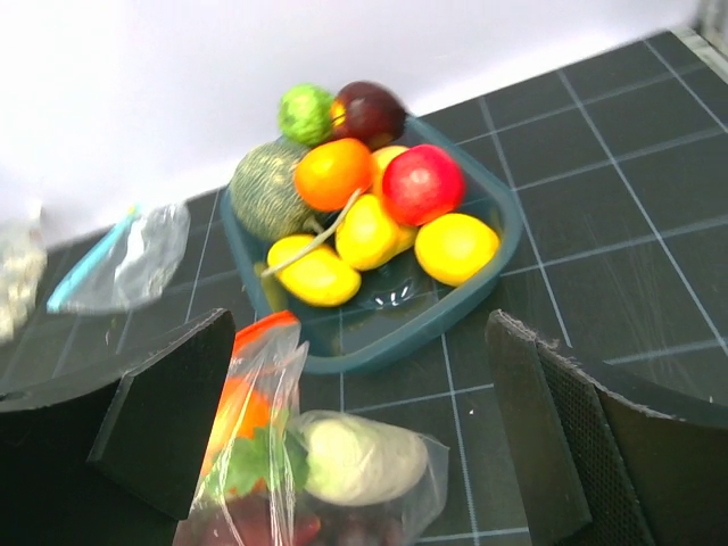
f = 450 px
object width the red fruit located at column 423, row 182	7.7 cm.
the white oblong vegetable width estimate	5.1 cm.
nearer of the white oblong vegetable and the red fruit located at column 423, row 182	The white oblong vegetable.
the white oblong vegetable located at column 365, row 461 to the red fruit located at column 423, row 182 straight line	24.3 cm.
